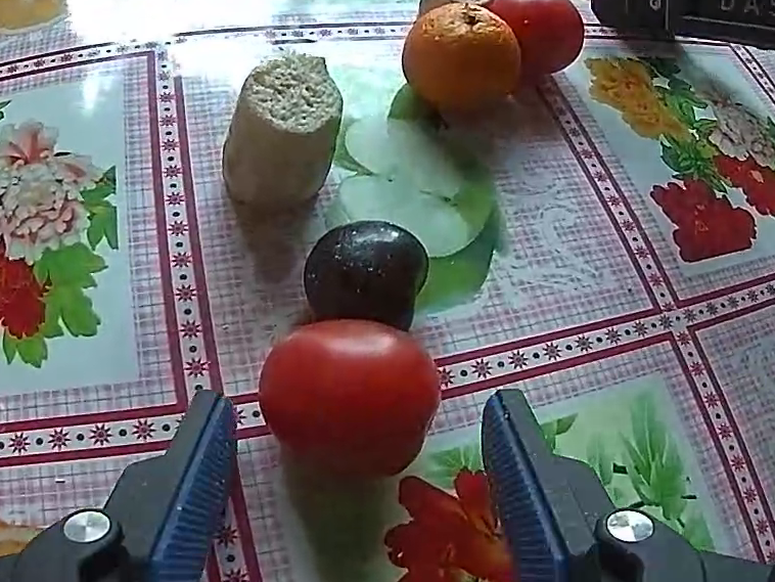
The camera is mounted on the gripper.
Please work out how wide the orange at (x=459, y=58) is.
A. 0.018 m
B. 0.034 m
B. 0.034 m
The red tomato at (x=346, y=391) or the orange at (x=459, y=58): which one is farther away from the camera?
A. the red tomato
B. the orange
B. the orange
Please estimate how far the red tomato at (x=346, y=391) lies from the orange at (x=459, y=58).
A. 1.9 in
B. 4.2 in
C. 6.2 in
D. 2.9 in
B. 4.2 in
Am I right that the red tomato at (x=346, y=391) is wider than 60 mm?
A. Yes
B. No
B. No
